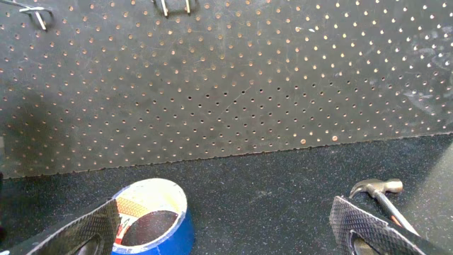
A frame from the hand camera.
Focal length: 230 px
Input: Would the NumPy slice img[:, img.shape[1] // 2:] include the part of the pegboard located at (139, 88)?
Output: no
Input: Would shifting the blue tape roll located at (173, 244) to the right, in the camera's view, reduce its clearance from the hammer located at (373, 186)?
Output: yes
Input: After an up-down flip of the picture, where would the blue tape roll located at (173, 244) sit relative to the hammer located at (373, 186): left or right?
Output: left
